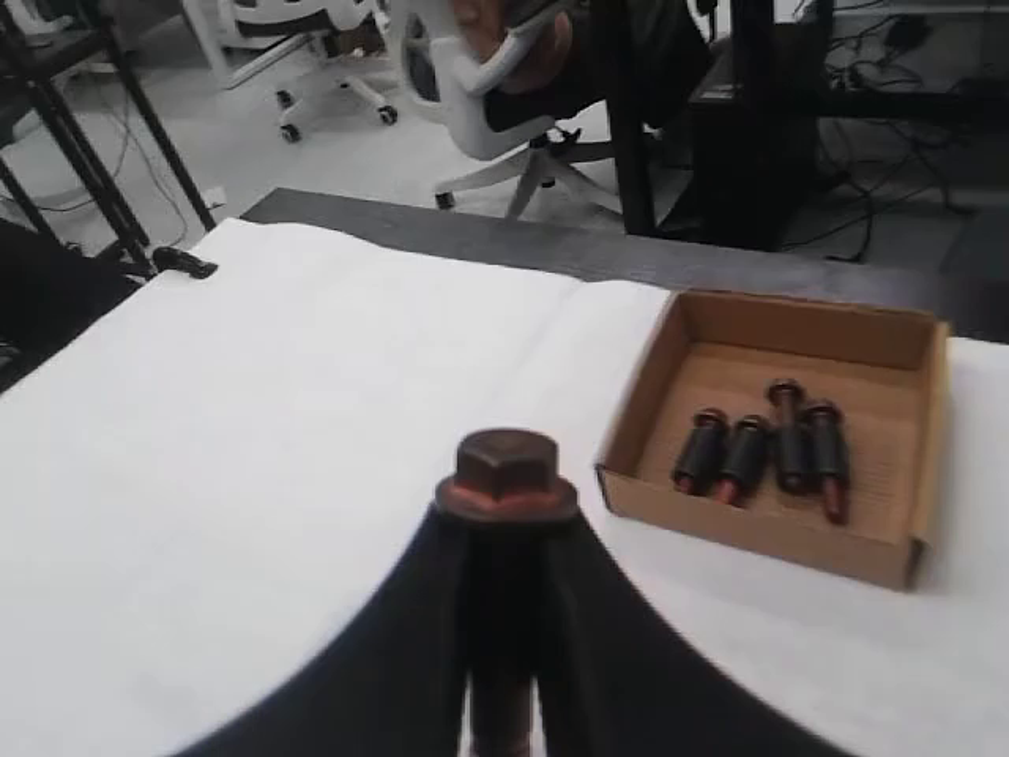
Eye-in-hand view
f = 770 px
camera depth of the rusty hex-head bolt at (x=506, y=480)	11 centimeters.
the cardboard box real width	16 centimeters.
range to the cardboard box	51 centimeters.
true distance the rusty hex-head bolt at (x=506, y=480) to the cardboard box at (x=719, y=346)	43 centimeters.
